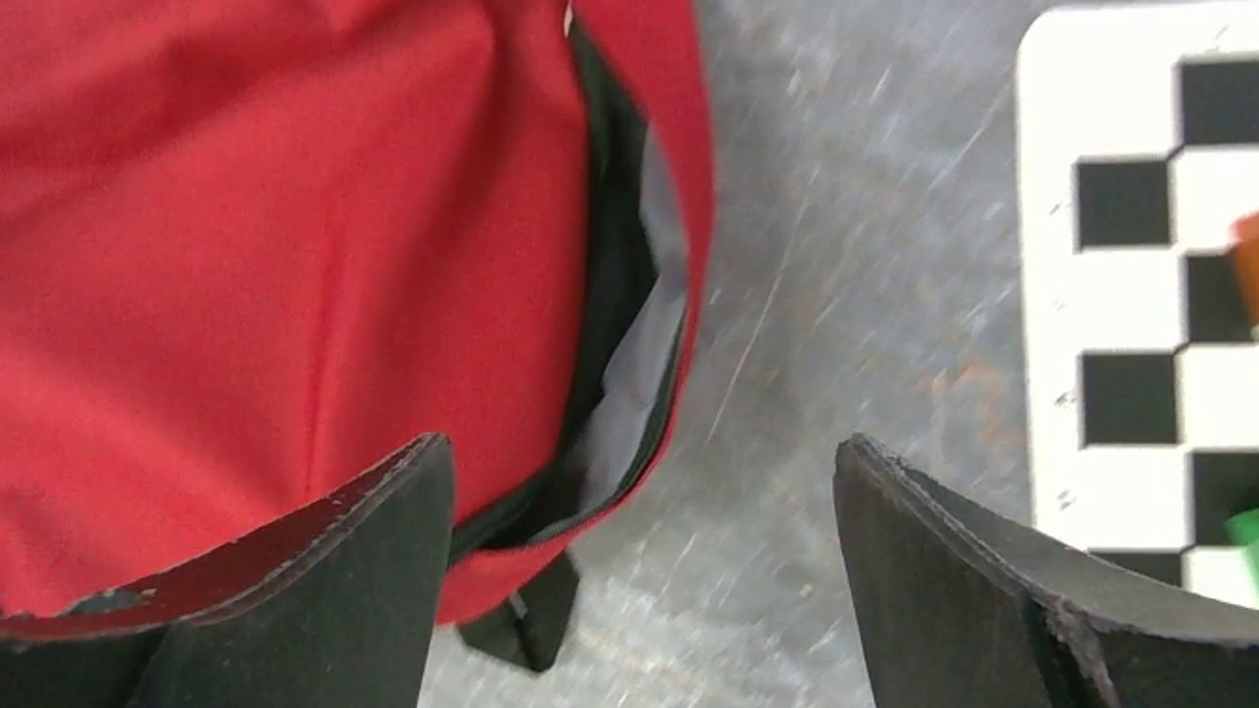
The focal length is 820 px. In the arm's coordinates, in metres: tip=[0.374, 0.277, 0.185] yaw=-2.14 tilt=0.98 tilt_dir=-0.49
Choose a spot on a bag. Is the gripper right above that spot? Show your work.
Bag: at (287, 144)
Where the gripper would land: (697, 437)
Offset right in the image ≈ -0.127 m
Offset up in the image ≈ 0.094 m
Image right, in the arm's axes = (cos(yaw), sin(yaw)) = (cos(-2.14), sin(-2.14)) = (-0.539, -0.842)
Image up, in the arm's axes = (-sin(yaw), cos(yaw)) = (0.842, -0.539)
Move = offset right * image right + offset up * image up = -0.127 * (-0.539, -0.842) + 0.094 * (0.842, -0.539) = (0.148, 0.056) m
New position = tip + move = (0.374, 0.277) + (0.148, 0.056) = (0.522, 0.333) m
Distance to move = sqrt(0.148^2 + 0.056^2) = 0.158 m
Lined up (within 0.02 m)? 0.158 >= 0.02, so no
